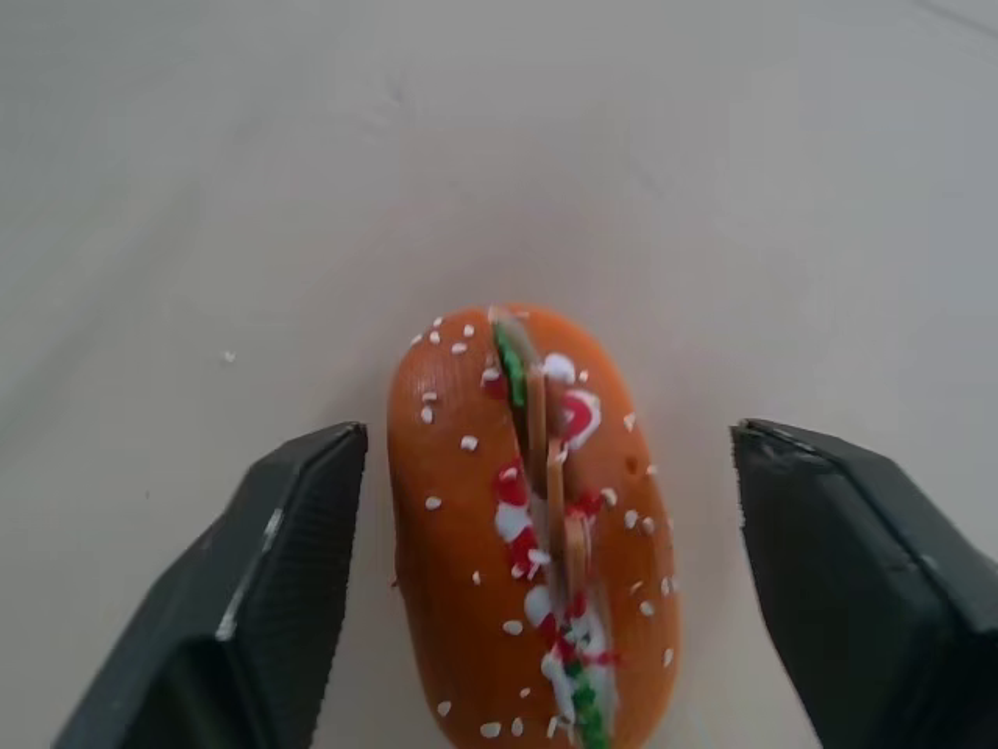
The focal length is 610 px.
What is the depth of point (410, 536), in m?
0.094
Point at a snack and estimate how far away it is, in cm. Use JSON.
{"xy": [535, 570], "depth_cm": 8.8}
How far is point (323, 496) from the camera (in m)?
0.082
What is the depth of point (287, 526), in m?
0.068
